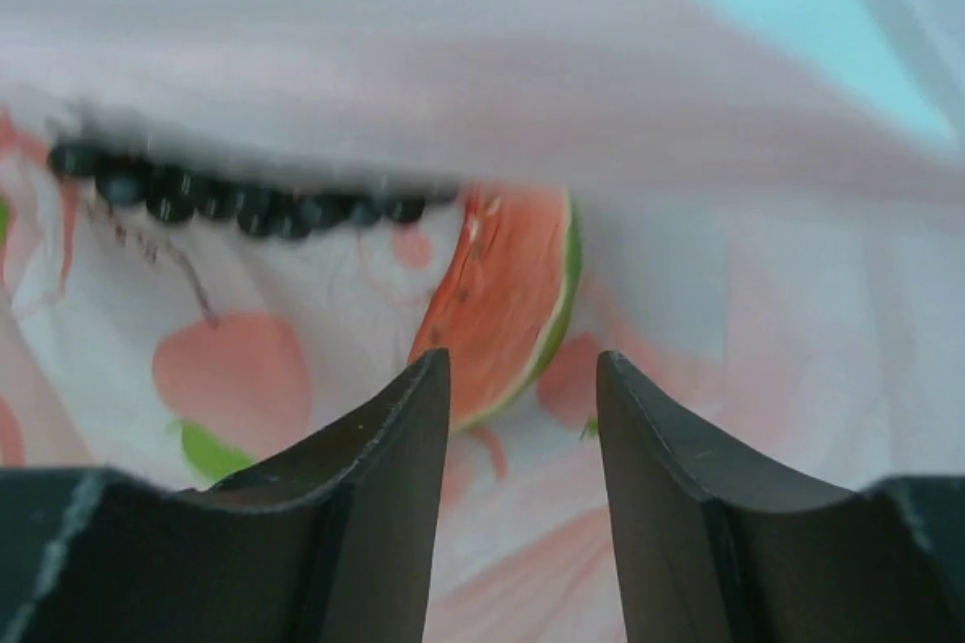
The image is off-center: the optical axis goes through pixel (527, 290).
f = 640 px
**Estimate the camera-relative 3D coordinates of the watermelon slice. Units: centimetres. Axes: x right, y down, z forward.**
(-0.2, 0.6, 27.8)

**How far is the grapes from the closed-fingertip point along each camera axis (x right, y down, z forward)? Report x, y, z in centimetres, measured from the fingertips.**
(-11.9, -5.6, 13.0)

